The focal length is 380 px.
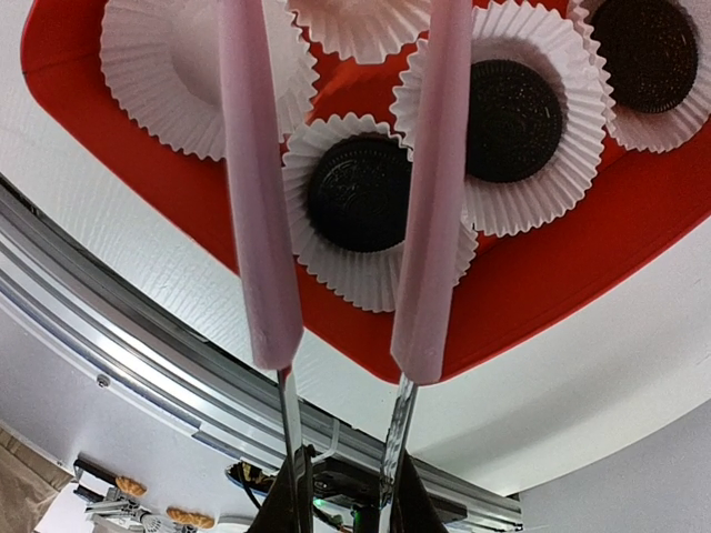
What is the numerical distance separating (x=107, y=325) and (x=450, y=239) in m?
0.229

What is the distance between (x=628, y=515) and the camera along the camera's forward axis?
260 mm

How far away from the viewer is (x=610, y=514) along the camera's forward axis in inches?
10.88

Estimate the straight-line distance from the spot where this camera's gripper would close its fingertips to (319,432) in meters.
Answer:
0.190

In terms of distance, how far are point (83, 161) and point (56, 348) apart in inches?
6.50

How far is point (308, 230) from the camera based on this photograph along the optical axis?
14.7 centimetres

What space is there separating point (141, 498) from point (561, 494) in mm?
594

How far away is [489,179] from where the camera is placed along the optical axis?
131 mm

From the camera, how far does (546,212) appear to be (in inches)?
4.87

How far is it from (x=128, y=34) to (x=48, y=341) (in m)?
0.240

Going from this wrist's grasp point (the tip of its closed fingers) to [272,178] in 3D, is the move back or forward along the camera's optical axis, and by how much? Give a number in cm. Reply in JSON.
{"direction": "back", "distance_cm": 3.1}

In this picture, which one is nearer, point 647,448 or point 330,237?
point 330,237

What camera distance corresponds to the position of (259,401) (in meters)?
0.248

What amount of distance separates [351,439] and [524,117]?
0.258 m

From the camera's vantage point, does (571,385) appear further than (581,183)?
Yes

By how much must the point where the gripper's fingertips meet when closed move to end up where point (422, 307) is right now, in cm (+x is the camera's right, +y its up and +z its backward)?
(1.4, 4.5, 2.7)

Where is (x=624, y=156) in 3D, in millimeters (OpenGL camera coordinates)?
(115, 46, -125)

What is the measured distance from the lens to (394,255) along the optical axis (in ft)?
0.519

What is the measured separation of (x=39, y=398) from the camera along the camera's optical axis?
0.991 ft

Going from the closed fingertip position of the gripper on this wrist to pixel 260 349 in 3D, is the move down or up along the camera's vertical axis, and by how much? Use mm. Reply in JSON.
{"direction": "up", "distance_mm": 38}

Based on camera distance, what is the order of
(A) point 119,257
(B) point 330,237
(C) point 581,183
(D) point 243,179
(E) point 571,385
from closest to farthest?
(D) point 243,179 → (C) point 581,183 → (B) point 330,237 → (A) point 119,257 → (E) point 571,385

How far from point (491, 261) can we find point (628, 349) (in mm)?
143

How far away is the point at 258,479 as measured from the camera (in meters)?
0.325

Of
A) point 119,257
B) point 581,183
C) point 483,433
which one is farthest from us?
point 483,433

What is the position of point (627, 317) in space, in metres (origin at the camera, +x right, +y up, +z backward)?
(0.166, -0.029, -0.183)

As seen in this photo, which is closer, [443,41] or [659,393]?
[443,41]

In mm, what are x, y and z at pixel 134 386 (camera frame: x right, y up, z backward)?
(-159, -89, -246)
